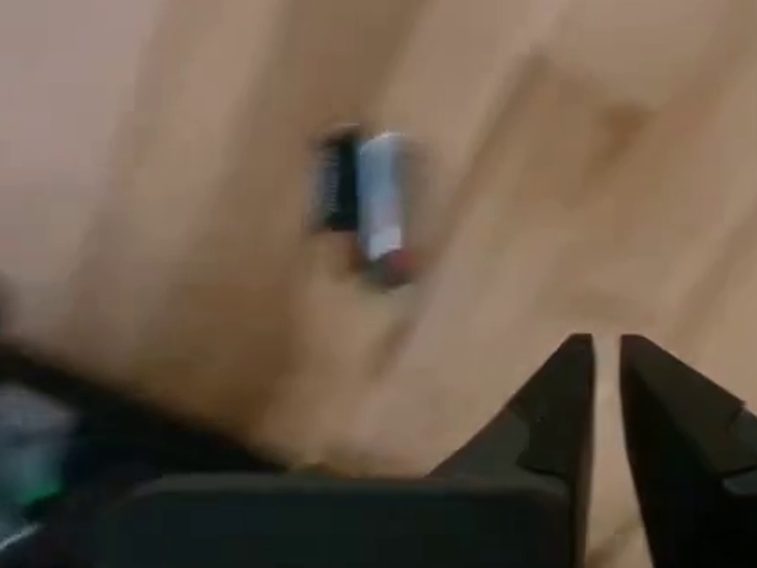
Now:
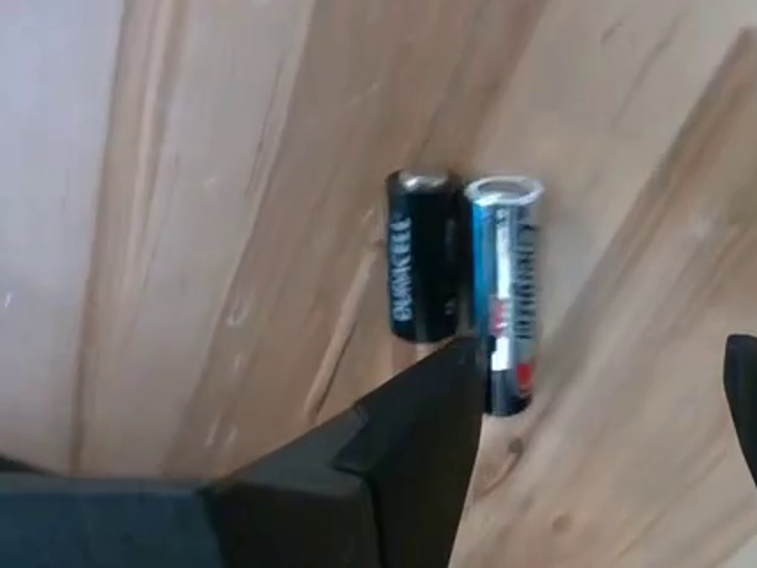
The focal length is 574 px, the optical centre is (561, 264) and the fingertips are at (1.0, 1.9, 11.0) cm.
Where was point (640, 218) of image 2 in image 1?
[476, 163]
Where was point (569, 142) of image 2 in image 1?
[434, 112]
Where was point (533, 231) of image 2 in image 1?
[411, 163]
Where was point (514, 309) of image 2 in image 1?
[394, 212]
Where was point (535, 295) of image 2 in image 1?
[411, 201]
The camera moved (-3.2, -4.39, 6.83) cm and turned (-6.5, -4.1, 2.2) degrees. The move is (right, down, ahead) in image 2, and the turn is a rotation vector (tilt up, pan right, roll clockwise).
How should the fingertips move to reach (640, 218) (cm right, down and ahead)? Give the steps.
Same point in image 1: (476, 163)
Lens distortion: small
Corrected for the turn = (476, 163) rotated by (6.5, 4.1, -2.2) degrees = (511, 98)
Shift in x = 511 - 640 = -129 px
Pixels from centre = 511 - 561 = -50 px
Depth = (focal length · move right - pixels from centre · move ahead) / shift = (574 · (-3.2) - (-50) · 6.83) / (-129) = (-1836.8 - (-341.5)) / (-129) = -1495.3 / (-129) = 11.6 cm
Right of the camera = (x - centre x) · depth / focal length = (640 - 561) · 11.6 / 574 = 1.6 cm
Down from the camera = (y - centre y) · depth / focal length = (218 - 264) · 11.6 / 574 = -0.9 cm
Offset = (right, down, depth) - fingertips = (1.6, -0.9, 11.6) - (1.0, 1.9, 11.0) = (0.6, -2.8, 0.6) cm
Between the fingers? no
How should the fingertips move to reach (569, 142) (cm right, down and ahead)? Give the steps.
Same point in image 1: (434, 112)
Lens distortion: small
Corrected for the turn = (434, 112) rotated by (6.5, 4.1, -2.2) degrees = (466, 47)
Shift in x = 466 - 569 = -103 px
Pixels from centre = 466 - 561 = -95 px
Depth = (focal length · move right - pixels from centre · move ahead) / shift = (574 · (-3.2) - (-95) · 6.83) / (-103) = (-1836.8 - (-648.85)) / (-103) = -1187.95 / (-103) = 11.5 cm
Right of the camera = (x - centre x) · depth / focal length = (569 - 561) · 11.5 / 574 = 0.2 cm
Down from the camera = (y - centre y) · depth / focal length = (142 - 264) · 11.5 / 574 = -2.4 cm
Offset = (right, down, depth) - fingertips = (0.2, -2.4, 11.5) - (1.0, 1.9, 11.0) = (-0.8, -4.3, 0.5) cm
Between the fingers? no
